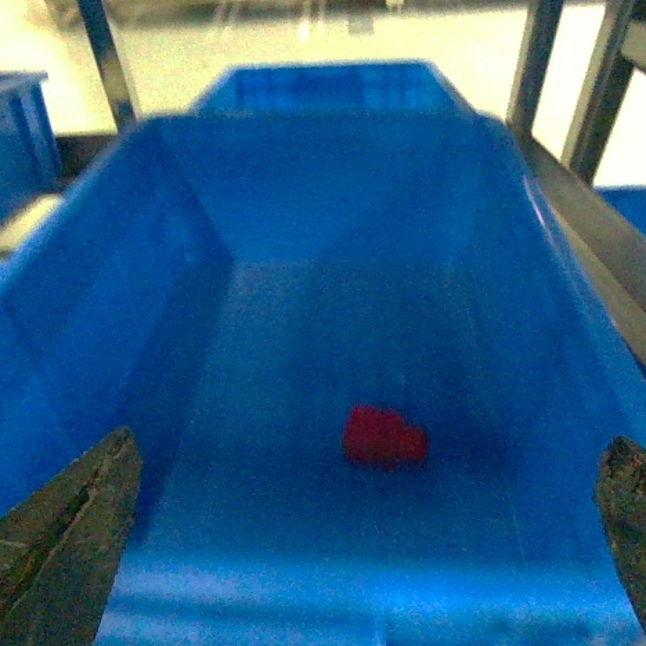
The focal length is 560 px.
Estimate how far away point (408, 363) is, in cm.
49.0
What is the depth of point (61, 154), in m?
0.998
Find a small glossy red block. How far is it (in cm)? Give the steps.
Pixel: (386, 436)
Edges: (345, 430), (426, 447)
Size in pixels = sqrt((426 - 345)^2 + (447 - 430)^2) = 83 px
Physical size: about 6.0 cm
Depth = focal length * physical size / size in pixels = 560 * 6.0 / 83 = 40.5 cm
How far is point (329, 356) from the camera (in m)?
0.502
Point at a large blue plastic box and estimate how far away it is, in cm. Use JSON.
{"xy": [43, 328], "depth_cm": 33.3}
